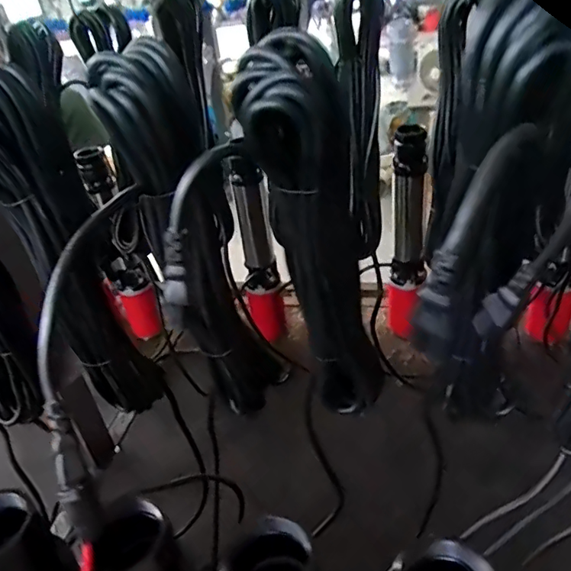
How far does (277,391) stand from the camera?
3.198 feet

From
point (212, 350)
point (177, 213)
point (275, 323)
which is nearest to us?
point (177, 213)

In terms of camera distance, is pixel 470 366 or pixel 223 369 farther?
pixel 223 369

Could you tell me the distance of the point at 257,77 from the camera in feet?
1.00

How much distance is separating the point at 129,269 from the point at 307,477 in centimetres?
56.0

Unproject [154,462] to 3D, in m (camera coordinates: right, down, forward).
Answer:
(-0.230, 0.310, 0.902)

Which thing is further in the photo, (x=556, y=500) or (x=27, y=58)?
(x=27, y=58)

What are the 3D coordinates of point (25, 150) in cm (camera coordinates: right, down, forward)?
(-19.1, -9.9, 37.7)

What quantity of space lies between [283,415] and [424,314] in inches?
29.66

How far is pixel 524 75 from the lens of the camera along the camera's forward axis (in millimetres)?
264

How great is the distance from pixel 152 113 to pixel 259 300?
75.9 cm

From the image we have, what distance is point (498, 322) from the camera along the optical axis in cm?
34.7

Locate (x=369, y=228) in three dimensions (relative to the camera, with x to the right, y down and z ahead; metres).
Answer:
(0.121, -0.082, 0.737)

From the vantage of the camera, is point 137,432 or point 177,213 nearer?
point 177,213

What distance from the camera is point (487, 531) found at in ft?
1.76

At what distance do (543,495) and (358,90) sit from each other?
19.71 inches

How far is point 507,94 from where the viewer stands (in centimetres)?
27.3

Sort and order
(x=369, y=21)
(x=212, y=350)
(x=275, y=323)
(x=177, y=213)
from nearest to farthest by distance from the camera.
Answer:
(x=177, y=213)
(x=212, y=350)
(x=369, y=21)
(x=275, y=323)

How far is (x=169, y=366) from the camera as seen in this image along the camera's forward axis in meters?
1.12

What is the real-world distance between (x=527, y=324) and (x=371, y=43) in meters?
0.41

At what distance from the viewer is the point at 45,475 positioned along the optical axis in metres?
0.81

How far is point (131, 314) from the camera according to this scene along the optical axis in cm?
131.8

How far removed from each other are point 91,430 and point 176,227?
0.69 metres
